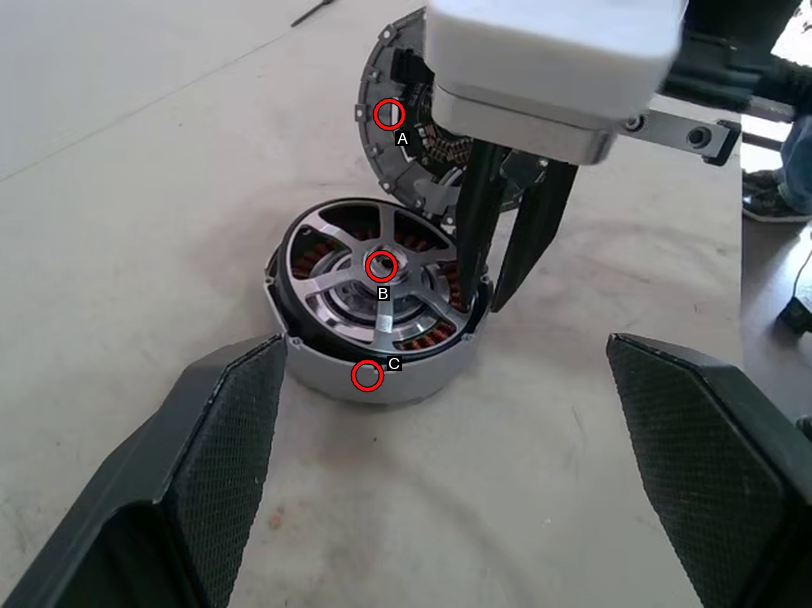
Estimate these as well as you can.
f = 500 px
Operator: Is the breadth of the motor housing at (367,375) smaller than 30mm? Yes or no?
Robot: no
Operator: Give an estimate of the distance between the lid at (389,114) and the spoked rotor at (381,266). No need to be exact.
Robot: approximately 60mm
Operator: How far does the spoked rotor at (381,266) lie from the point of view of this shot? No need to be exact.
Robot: approximately 198mm
